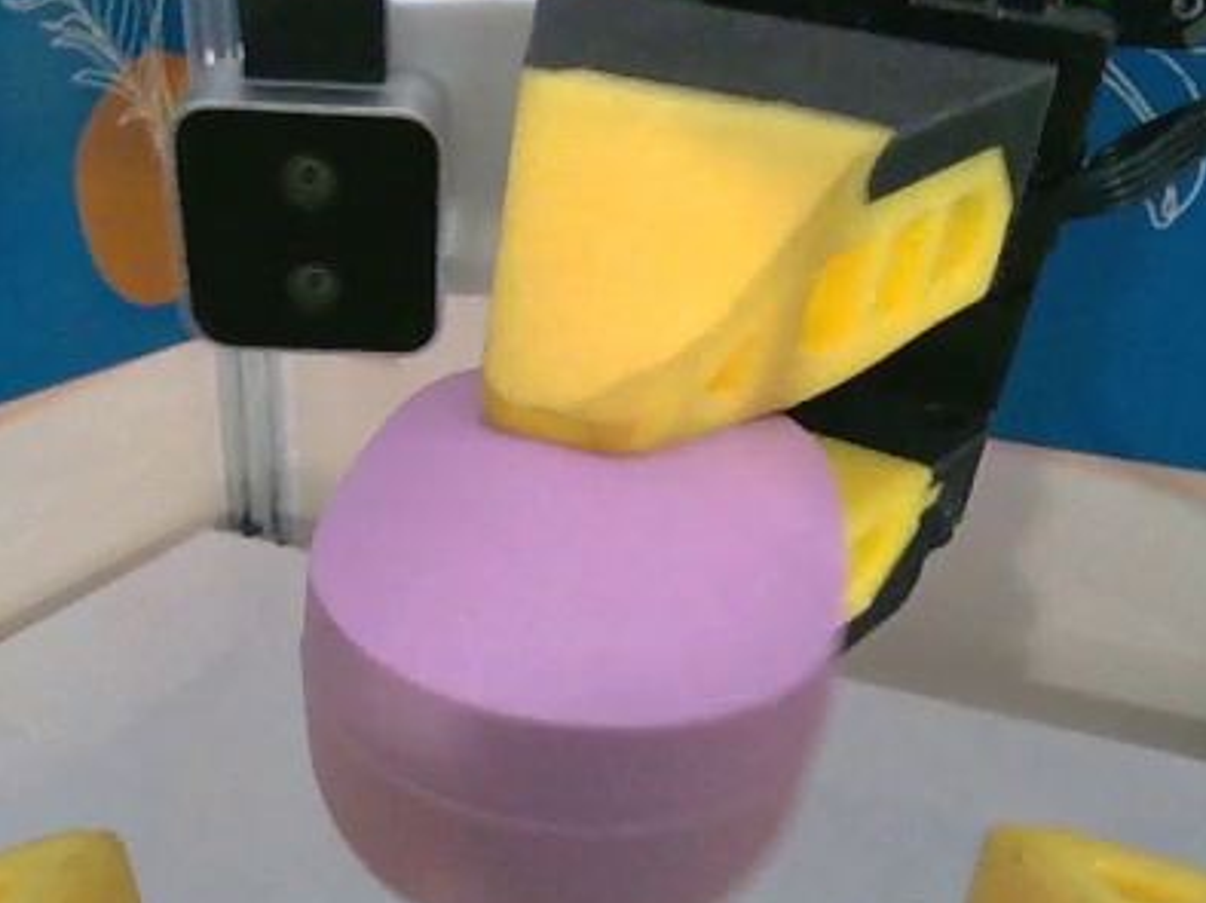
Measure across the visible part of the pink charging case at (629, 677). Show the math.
Actual size ≈ 4.1 cm
Edge pixels: (304, 632), (825, 705)
Apparent size = sqrt((825 - 304)^2 + (705 - 632)^2) = 526 px
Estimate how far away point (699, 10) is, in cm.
13.2
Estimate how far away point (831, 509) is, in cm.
10.6
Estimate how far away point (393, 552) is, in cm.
9.4
